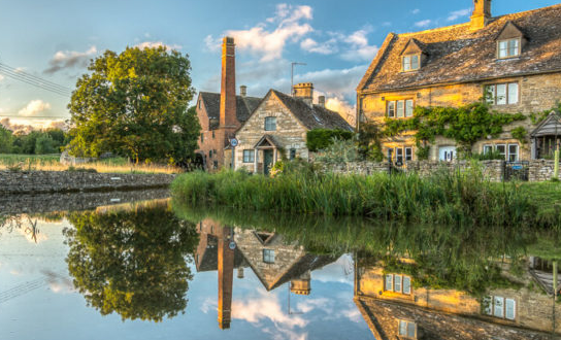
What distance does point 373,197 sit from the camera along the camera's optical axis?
13.7 m

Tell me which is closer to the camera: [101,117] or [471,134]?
[471,134]

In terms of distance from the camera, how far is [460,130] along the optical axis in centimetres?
2584

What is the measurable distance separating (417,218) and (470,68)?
16450 millimetres

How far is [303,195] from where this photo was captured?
590 inches

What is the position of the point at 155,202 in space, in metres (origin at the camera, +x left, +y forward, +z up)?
(5.19, 20.56, -1.38)

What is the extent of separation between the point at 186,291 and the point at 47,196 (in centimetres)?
2270

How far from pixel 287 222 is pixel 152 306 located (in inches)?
330

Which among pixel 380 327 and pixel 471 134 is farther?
pixel 471 134

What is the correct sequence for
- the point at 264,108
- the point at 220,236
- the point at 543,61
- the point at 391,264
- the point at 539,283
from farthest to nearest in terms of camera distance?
the point at 264,108 → the point at 543,61 → the point at 220,236 → the point at 391,264 → the point at 539,283

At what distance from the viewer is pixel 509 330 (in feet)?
13.1

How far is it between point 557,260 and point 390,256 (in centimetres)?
246

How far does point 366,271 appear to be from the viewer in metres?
6.40

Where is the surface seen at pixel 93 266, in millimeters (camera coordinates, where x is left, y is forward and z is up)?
(2516, 6605, -1304)

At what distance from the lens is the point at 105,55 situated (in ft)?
145

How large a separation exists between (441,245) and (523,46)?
68.2ft

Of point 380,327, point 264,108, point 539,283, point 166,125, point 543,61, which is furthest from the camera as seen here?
point 166,125

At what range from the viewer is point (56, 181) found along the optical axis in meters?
28.7

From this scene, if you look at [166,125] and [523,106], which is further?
[166,125]

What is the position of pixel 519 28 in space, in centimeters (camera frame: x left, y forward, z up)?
(-1211, 2615, 713)

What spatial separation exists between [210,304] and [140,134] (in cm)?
3860

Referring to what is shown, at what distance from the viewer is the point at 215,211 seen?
1651 cm

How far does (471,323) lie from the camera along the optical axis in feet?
13.6
